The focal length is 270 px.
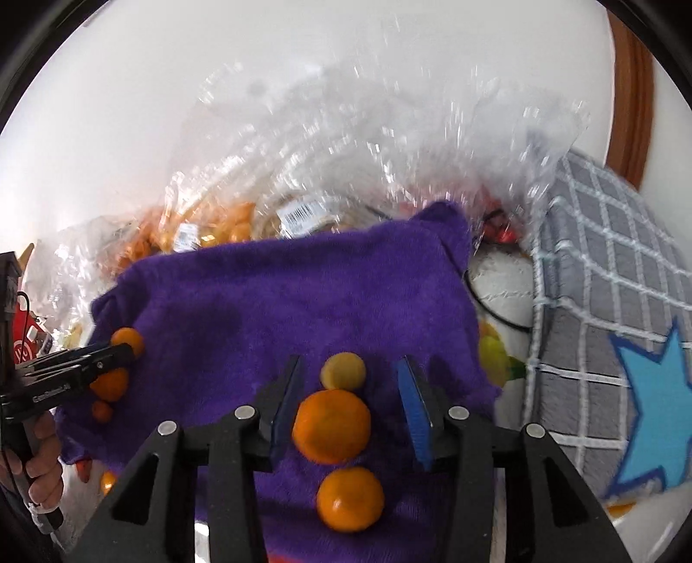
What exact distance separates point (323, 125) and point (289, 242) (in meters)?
0.130

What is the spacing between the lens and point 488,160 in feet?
0.523

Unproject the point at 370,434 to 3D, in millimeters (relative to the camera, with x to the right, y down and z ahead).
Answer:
(9, 69, 119)

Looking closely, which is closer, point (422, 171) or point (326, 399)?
point (326, 399)

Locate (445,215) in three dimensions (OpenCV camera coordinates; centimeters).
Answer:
(7.2, -6.0, 18.9)

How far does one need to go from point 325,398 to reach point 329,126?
0.792 feet

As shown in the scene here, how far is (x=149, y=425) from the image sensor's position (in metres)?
0.144

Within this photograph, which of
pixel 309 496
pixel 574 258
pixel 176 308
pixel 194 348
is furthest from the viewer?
pixel 176 308

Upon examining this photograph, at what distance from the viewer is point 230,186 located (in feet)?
0.913

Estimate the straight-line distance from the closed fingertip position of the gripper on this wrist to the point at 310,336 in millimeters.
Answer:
63

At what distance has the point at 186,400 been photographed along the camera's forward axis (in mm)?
158

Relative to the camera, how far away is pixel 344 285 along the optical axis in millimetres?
210

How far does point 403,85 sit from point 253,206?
0.199 meters

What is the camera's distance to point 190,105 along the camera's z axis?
0.810ft

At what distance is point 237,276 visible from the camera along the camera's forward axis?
23.2 centimetres

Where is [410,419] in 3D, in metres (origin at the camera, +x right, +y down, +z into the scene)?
(0.021, 0.044, 0.085)

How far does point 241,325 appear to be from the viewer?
20.0 cm

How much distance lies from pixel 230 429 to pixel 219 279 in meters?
0.199

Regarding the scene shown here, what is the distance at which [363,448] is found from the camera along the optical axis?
0.377 ft

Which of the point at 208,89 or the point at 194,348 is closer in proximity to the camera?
the point at 194,348

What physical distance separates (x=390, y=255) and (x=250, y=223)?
6.28 inches

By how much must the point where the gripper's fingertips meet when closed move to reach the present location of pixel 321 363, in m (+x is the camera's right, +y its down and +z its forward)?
(-0.020, 0.008, 0.039)

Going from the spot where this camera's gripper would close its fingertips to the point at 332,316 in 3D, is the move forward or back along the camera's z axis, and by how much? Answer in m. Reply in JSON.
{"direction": "forward", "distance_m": 0.065}

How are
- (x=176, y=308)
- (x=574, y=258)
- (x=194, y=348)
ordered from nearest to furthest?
(x=574, y=258) < (x=194, y=348) < (x=176, y=308)

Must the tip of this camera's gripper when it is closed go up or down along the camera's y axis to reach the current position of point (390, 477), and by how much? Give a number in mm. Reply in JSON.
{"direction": "down", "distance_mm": 55}

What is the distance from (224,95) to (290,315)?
0.969 feet

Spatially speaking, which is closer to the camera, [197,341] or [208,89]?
[197,341]
